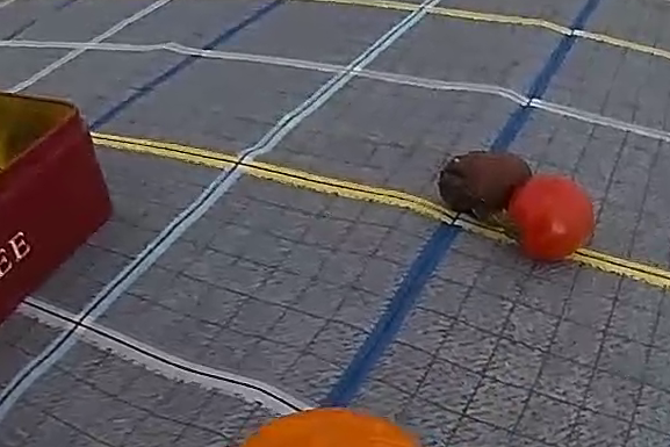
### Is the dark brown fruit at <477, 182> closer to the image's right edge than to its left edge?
yes

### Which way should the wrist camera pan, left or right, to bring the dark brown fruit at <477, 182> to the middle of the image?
right

